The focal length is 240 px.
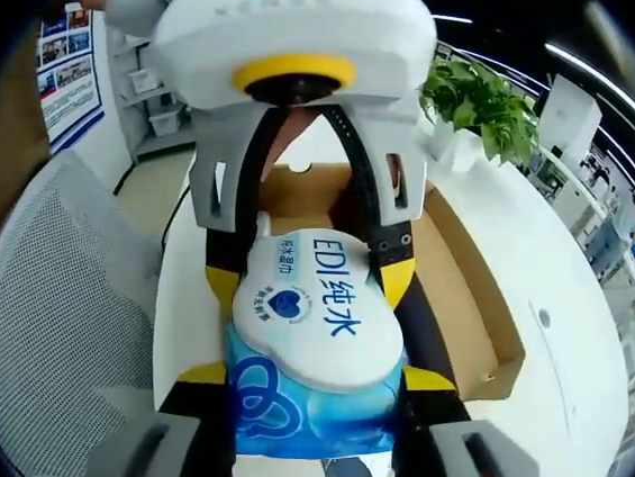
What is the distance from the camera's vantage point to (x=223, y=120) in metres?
0.086

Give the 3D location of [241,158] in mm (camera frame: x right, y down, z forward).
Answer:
(-33, -35, 95)

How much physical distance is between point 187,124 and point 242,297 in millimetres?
2632

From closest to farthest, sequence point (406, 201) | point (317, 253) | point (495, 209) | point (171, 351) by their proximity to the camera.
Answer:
point (406, 201) < point (317, 253) < point (171, 351) < point (495, 209)

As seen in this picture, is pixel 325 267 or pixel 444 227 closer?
pixel 325 267

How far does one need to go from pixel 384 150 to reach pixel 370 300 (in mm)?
67

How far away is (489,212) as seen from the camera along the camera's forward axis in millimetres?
445

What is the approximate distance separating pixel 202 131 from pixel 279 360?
9.9 centimetres

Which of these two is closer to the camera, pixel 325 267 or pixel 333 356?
pixel 333 356

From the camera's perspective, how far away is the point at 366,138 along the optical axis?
0.296 ft

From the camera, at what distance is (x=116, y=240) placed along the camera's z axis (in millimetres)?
215

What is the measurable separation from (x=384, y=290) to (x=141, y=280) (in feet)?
0.955

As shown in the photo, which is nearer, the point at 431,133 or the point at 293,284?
the point at 293,284

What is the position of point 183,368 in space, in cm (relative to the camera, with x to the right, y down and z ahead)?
(-13.9, 13.2, 19.0)

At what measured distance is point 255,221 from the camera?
0.119 meters

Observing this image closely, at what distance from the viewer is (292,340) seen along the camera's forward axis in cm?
8.2

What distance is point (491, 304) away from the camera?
0.236m

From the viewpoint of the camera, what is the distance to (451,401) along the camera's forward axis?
0.059 m

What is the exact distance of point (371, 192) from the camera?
103mm

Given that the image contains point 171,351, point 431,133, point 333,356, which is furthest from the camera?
point 431,133

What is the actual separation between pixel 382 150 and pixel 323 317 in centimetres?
7.4

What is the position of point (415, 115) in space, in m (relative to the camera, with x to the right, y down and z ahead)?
(0.040, -0.051, 0.082)
